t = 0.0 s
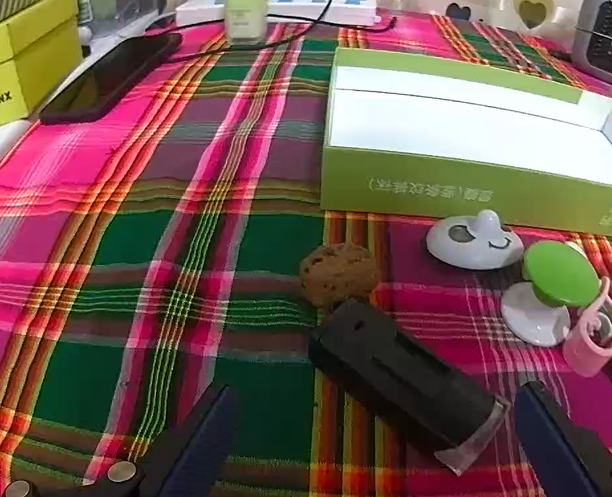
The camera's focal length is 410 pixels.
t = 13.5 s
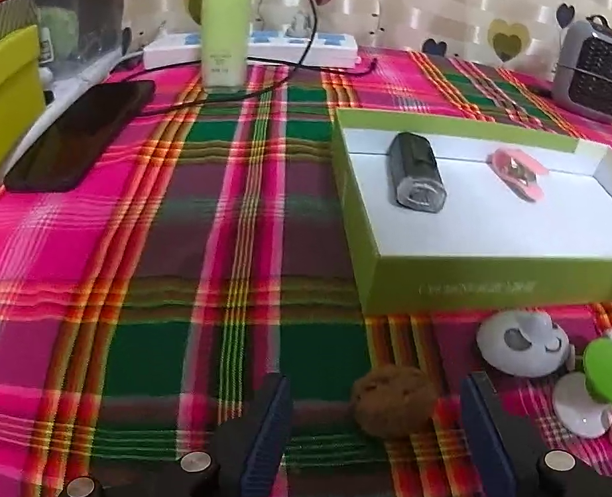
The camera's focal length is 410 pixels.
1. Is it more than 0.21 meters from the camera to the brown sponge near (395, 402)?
no
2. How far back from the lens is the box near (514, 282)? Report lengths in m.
0.166 meters
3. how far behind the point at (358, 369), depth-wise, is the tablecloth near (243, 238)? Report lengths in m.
0.055 meters
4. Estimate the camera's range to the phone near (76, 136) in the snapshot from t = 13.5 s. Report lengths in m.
0.279 meters
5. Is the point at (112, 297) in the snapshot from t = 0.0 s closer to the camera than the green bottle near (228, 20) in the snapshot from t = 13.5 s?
yes
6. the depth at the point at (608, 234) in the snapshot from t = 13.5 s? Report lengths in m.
0.233 meters
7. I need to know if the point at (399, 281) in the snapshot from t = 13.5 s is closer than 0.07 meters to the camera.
no
